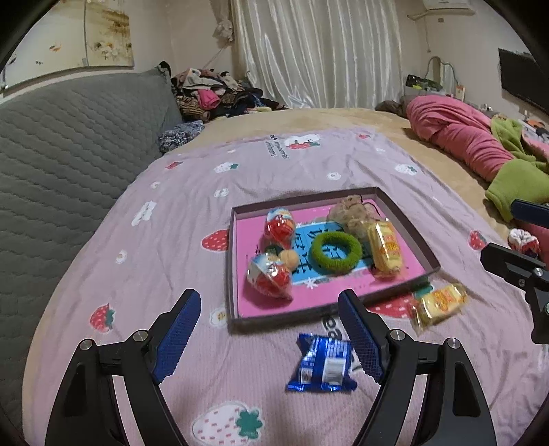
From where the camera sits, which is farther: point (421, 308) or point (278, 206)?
point (278, 206)

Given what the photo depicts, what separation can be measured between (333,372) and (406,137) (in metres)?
0.985

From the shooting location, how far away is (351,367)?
0.193 meters

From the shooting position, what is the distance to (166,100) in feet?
3.650

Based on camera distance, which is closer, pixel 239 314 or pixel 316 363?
pixel 316 363

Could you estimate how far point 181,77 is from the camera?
140.6 centimetres

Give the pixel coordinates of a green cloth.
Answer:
[517, 181]

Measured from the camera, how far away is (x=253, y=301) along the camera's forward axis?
27.7cm

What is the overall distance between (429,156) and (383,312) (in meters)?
0.686

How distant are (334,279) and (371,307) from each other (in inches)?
2.66

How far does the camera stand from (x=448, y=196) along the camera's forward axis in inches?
15.34

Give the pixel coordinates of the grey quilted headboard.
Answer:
[69,137]

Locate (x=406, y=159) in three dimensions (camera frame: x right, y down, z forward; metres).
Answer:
(0.430, -0.239, 0.543)

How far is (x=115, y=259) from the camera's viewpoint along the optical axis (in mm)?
350

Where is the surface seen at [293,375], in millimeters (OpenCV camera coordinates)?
(25, 156, 197)

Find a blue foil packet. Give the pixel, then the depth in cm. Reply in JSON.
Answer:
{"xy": [322, 365], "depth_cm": 18.4}

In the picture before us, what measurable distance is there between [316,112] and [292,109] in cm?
20.0

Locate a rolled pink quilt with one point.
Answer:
(460, 137)

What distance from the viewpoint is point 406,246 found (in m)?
0.306

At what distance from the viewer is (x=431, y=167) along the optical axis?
0.515 meters

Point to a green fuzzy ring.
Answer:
[336,252]

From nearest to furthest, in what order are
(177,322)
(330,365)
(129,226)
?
(177,322), (330,365), (129,226)

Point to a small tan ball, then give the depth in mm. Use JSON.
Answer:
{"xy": [290, 258], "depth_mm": 294}
